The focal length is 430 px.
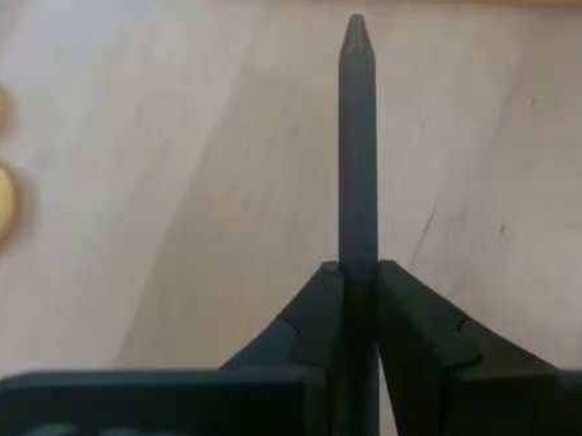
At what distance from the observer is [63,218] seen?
0.518ft

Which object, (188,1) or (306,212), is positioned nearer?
(306,212)

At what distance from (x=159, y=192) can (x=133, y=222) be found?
0.01 metres

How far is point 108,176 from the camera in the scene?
15.8cm

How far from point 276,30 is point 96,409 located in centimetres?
15.2

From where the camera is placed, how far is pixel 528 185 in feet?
0.45

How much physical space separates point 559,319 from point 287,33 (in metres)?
0.14

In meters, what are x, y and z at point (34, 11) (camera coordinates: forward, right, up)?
(0.175, -0.101, 0.082)

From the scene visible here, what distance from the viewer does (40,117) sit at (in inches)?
6.55

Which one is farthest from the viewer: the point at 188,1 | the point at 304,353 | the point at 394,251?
the point at 188,1

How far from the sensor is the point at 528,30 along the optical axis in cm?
14.6

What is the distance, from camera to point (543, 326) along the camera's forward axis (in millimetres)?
130

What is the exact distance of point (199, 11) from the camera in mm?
166

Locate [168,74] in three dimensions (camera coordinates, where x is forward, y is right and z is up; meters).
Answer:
(0.163, -0.045, 0.054)

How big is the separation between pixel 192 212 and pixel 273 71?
5.9 cm

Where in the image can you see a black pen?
[359, 152]

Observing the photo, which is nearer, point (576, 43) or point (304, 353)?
point (304, 353)

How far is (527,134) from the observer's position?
5.54 inches
